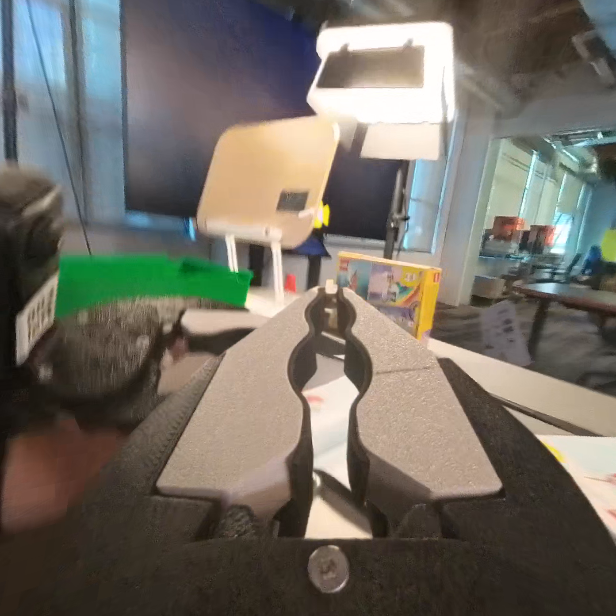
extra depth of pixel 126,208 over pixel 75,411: 136.3cm
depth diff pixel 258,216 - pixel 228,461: 63.9cm
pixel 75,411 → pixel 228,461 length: 12.6cm
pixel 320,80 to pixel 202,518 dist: 66.2cm
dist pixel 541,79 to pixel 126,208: 535.8cm
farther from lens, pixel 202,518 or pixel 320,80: pixel 320,80
